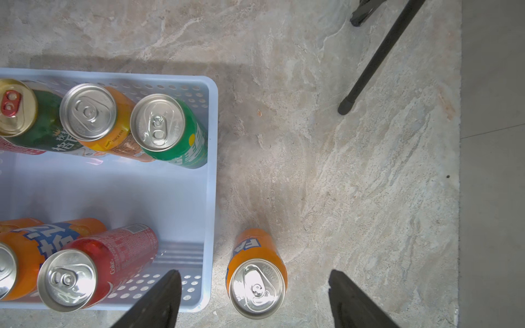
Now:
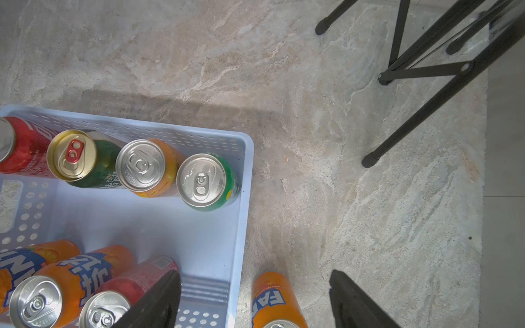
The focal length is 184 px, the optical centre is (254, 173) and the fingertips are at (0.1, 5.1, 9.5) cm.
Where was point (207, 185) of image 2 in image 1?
[165, 128]
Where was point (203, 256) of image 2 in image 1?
[179, 221]
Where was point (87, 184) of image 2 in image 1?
[32, 141]
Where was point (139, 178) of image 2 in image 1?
[88, 127]
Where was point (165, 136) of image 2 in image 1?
[121, 90]
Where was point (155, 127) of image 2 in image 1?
[108, 79]
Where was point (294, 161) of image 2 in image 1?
[269, 115]
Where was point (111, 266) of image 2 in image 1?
[78, 235]
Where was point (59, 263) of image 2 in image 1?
[13, 230]
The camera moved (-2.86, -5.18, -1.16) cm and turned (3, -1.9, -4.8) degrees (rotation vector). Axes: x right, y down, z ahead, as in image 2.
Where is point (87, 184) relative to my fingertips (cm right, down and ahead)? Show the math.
Match in image 1: (32, 141)
Lens distortion: small
With the camera's turn undone = (32, 141) rotated by (-3, 1.9, 4.8) degrees = (51, 135)
Parallax in y = 135 - 184 = -49 px
Pixels from centre = 135 - 173 = -38 px
Depth = (focal length * move down - pixels from centre * move ahead) / parallax = (184 * (-5.18) - (-38) * (-1.16)) / (-49) = (-953.12 - 44.08) / (-49) = -997.2 / (-49) = 20.4 cm
Right of the camera = (x - centre x) * depth / focal length = (87 - 254) * 20.4 / 184 = -18.5 cm
Down from the camera = (y - centre y) * depth / focal length = (184 - 173) * 20.4 / 184 = 1.2 cm
From the fingertips = (right, down, depth) - fingertips = (-18.5, 1.2, 20.4) - (0.1, 5.1, 9.5) = (-18.6, -3.9, 10.9) cm
If I closed now, would that point be between the fingertips? no
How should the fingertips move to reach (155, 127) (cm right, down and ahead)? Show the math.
Match in image 1: (108, 79)
Lens distortion: small
With the camera's turn undone = (108, 79) rotated by (-3, 1.9, 4.8) degrees = (129, 82)
Parallax in y = 82 - 127 = -45 px
Pixels from centre = 82 - 173 = -91 px
Depth = (focal length * move down - pixels from centre * move ahead) / parallax = (184 * (-5.18) - (-91) * (-1.16)) / (-45) = (-953.12 - 105.56) / (-45) = -1058.68 / (-45) = 23.5 cm
Right of the camera ~ -12.6 cm
Down from the camera ~ -5.5 cm
From the fingertips = (right, down, depth) - fingertips = (-12.6, -5.5, 23.5) - (0.1, 5.1, 9.5) = (-12.7, -10.6, 14.0) cm
If I closed now, would that point be between the fingertips? no
